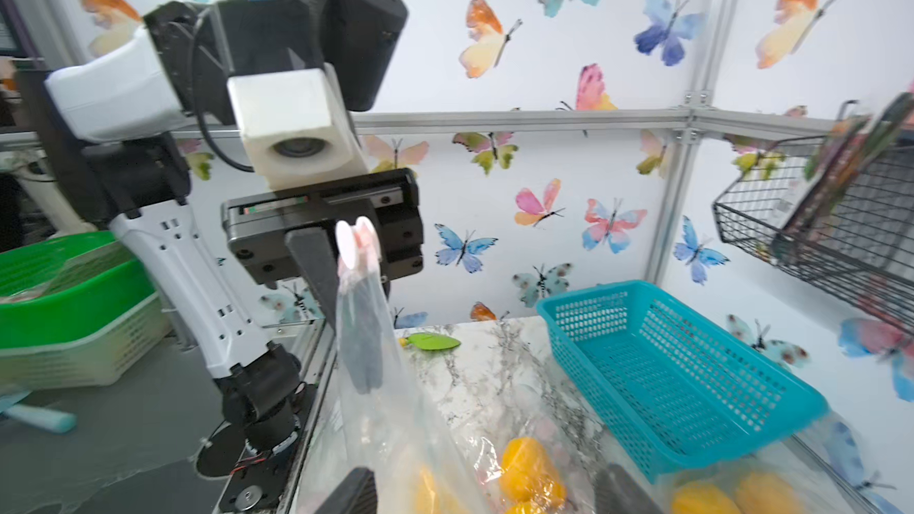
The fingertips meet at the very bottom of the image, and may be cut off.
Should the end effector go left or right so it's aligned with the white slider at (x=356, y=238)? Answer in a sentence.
The answer is left.
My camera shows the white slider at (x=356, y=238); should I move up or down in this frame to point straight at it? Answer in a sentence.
I'd say up.
